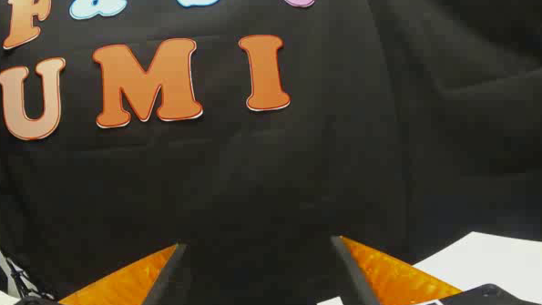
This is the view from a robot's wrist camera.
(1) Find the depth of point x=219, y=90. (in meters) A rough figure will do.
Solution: about 1.03 m
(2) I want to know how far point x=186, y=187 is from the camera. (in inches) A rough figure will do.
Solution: about 40 in
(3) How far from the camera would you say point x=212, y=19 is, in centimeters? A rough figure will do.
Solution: about 102 cm
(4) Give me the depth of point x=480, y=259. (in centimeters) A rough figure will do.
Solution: about 50 cm
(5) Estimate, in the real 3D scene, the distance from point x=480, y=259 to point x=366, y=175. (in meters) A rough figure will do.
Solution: about 0.68 m
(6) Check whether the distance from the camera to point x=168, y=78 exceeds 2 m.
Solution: nope
